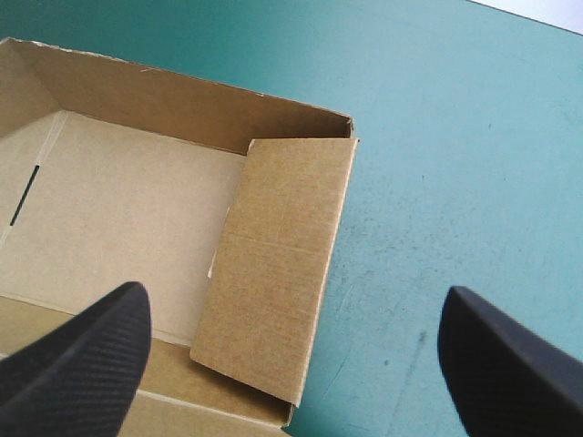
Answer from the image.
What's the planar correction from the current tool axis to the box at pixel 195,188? Left 9 centimeters / down 7 centimeters
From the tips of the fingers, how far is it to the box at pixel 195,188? About 32 centimeters
